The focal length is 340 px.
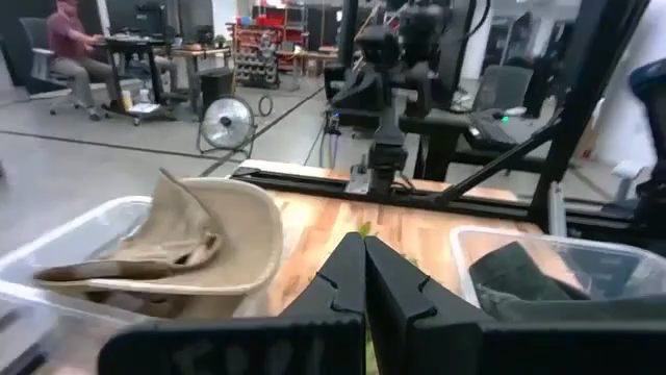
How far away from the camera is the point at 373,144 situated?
75.0 centimetres

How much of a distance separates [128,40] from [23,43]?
4.189 ft

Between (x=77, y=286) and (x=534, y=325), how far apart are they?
1.160 ft

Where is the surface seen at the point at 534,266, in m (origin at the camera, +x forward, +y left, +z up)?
(0.409, -0.243, -0.092)

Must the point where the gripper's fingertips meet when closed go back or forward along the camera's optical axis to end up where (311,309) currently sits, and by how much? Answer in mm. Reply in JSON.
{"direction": "back", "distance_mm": 48}

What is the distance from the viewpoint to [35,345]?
35.8 cm

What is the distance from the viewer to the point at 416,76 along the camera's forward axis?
505 mm

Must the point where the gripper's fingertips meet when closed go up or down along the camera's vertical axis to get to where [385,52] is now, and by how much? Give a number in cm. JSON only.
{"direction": "up", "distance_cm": 22.0}

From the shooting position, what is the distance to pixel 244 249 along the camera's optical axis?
0.368 m

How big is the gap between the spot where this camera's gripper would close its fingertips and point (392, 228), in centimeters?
67.0

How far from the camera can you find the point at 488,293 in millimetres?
346

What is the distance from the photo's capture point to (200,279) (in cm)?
32.2

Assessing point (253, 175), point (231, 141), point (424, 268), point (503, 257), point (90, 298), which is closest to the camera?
point (90, 298)

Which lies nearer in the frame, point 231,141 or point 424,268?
point 424,268

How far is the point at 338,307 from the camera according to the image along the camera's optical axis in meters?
0.062

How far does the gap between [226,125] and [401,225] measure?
260.1 cm

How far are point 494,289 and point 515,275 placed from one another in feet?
0.107

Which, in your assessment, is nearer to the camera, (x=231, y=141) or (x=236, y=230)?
(x=236, y=230)

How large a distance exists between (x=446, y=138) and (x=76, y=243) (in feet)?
3.417

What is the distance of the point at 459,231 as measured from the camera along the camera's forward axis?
1.455 ft

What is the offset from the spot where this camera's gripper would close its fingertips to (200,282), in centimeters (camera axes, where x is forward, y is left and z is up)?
(20.6, 13.8, -6.8)

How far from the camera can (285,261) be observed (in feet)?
2.056

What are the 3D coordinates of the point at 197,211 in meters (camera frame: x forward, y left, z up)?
(0.387, 0.160, -0.025)

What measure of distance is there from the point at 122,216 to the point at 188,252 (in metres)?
0.154

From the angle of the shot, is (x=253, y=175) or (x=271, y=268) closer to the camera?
(x=271, y=268)

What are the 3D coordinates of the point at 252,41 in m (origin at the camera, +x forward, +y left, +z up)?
(4.473, 1.114, 1.991)

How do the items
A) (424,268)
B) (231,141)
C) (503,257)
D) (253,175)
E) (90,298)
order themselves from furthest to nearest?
(231,141), (253,175), (424,268), (503,257), (90,298)
